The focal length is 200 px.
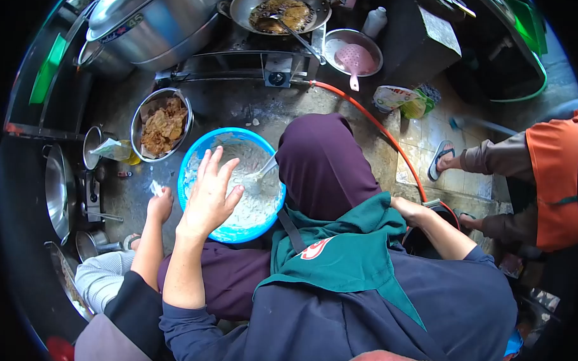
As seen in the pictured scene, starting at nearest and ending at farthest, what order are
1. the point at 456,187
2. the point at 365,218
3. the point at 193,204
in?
the point at 193,204 < the point at 365,218 < the point at 456,187

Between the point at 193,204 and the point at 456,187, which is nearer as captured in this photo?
the point at 193,204

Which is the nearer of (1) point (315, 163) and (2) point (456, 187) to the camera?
(1) point (315, 163)

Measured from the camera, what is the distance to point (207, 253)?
0.36 metres

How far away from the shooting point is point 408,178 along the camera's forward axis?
820mm

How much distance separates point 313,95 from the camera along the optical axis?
72.1cm

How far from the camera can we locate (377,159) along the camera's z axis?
73.1cm

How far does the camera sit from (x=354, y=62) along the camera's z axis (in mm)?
633

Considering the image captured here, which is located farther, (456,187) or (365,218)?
(456,187)

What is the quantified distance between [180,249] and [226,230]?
25.4 cm

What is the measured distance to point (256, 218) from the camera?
21.75 inches

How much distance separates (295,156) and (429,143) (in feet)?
3.00

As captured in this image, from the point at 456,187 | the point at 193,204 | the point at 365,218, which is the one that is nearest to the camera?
the point at 193,204

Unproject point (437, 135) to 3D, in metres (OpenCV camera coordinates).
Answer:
(0.823, -0.258, 0.832)

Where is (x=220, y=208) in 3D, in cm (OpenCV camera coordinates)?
(-10.8, 4.4, 29.3)

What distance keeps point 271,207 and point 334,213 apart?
258mm

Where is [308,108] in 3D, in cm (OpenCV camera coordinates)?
(7.4, -28.0, 72.4)

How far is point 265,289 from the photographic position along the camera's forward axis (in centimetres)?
21.5

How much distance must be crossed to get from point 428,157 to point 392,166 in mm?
325

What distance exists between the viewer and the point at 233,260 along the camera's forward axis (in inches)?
14.36

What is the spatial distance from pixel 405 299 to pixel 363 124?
706mm

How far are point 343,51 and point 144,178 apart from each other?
3.423 ft

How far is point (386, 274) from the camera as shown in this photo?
0.18 meters
